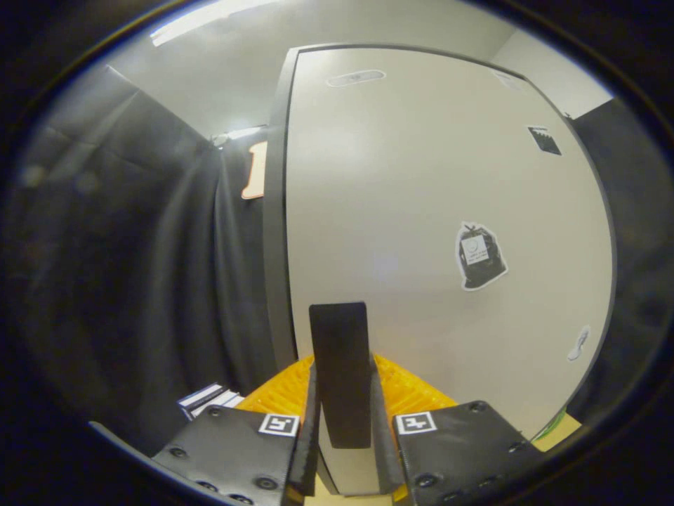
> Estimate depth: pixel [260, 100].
Roughly 1057 mm
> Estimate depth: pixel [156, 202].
Roughly 602 mm
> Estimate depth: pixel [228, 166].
Roughly 913 mm
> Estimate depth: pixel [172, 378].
Roughly 513 mm
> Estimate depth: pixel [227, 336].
Roughly 762 mm
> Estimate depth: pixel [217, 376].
Roughly 670 mm
